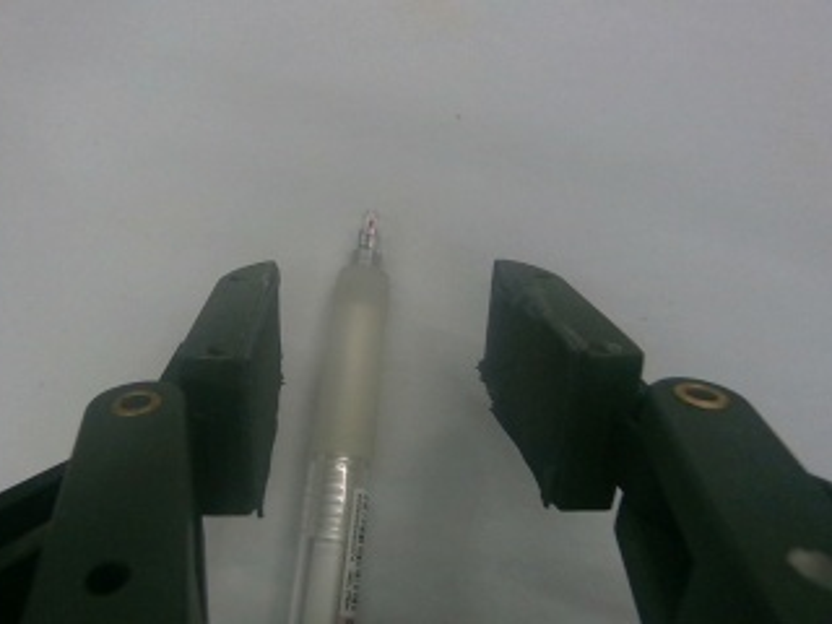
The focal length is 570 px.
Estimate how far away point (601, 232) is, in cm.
13.2
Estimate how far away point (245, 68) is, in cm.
15.2
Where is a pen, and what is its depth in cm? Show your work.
Location: (349, 391)
Endpoints: (312, 416), (376, 424)
Apparent size = sqrt((376 - 312)**2 + (424 - 416)**2) = 64 px
True size ~ 1.2 cm
Distance = focal length * true size / apparent size = 570 * 1.2 / 64 = 10.7 cm
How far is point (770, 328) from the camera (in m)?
0.122
